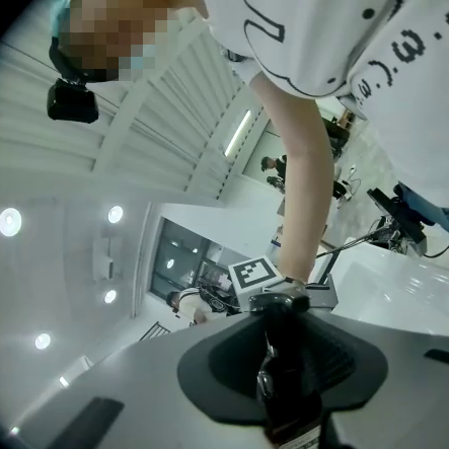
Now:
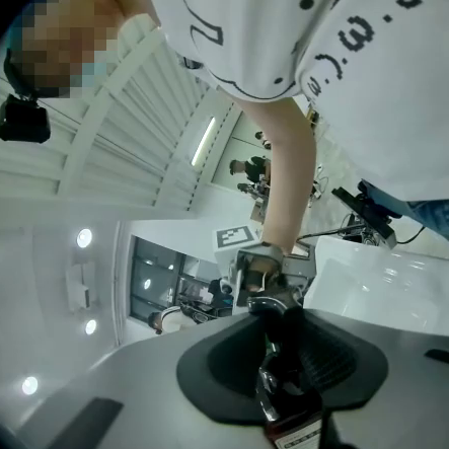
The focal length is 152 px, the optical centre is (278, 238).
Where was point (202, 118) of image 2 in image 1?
[237, 110]
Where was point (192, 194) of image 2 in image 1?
[222, 183]
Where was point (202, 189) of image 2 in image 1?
[233, 179]
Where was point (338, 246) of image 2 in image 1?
[363, 251]
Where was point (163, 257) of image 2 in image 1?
[189, 241]
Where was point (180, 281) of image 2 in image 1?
[202, 265]
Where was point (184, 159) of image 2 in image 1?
[218, 149]
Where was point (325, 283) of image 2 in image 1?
[347, 288]
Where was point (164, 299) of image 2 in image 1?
[185, 280]
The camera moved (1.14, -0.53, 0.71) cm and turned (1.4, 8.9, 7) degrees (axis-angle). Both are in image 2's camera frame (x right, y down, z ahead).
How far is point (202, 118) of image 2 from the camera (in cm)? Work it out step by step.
Match in image 1: (237, 110)
Lens distortion: too large to triangulate
Estimated depth ≈ 256.8 cm
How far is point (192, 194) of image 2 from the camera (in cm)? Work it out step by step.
Match in image 1: (222, 183)
Lens distortion: too large to triangulate
Estimated depth ≈ 379.1 cm
